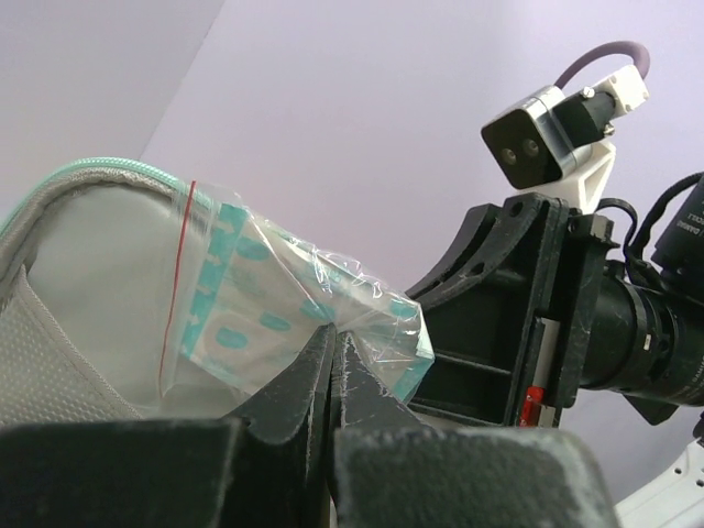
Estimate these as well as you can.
point 108,251 distance from lens (metres) = 0.169
point 644,129 distance from lens (metres) = 0.601
point 242,99 distance from lens (metres) = 0.698
point 414,24 distance from lens (metres) = 0.634
point 439,73 distance from lens (metres) = 0.638
point 342,332 distance from lens (metres) = 0.138
distance between point 439,73 and point 414,24 (metres) = 0.081
point 395,111 distance from viewpoint (metres) = 0.658
